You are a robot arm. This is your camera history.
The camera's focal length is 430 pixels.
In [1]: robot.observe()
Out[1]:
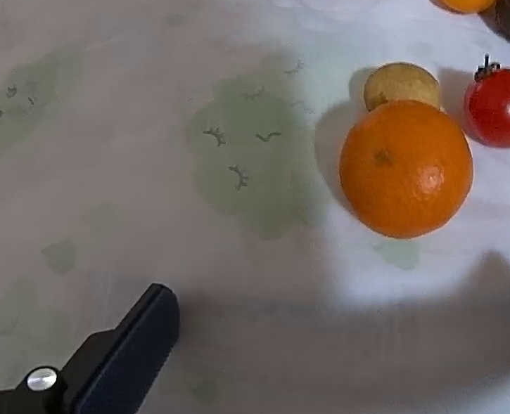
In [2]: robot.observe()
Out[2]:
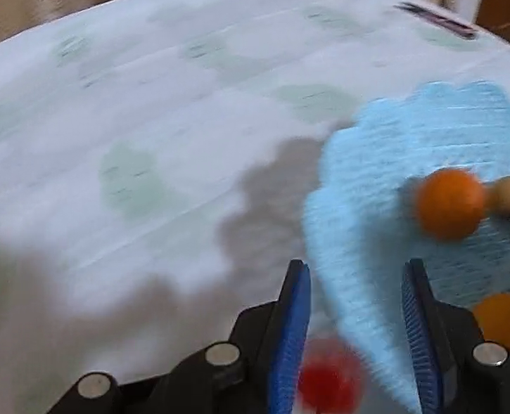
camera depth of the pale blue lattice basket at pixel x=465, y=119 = 237 millimetres
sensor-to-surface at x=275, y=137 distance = 295 millimetres
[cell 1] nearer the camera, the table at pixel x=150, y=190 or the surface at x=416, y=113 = the surface at x=416, y=113
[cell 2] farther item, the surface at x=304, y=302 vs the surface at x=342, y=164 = the surface at x=342, y=164
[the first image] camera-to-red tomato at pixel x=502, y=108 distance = 124 millimetres
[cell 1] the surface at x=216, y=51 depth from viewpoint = 180 millimetres
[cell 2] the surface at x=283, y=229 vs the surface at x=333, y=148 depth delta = 45 millimetres
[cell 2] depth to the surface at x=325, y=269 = 160 millimetres
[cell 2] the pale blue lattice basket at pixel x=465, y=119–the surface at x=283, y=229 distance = 129 millimetres
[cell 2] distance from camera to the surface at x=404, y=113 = 230 millimetres
